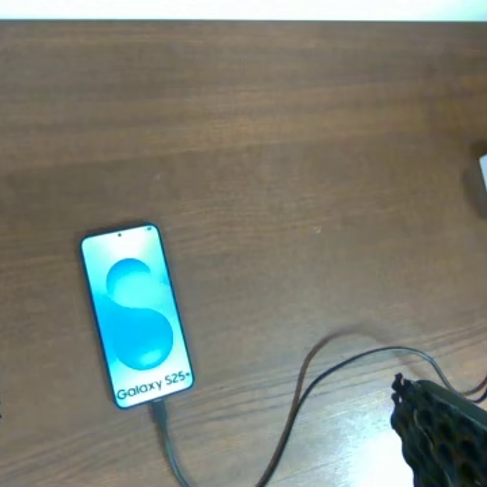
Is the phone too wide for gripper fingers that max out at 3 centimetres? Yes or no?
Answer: Yes
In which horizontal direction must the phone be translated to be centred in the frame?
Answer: right
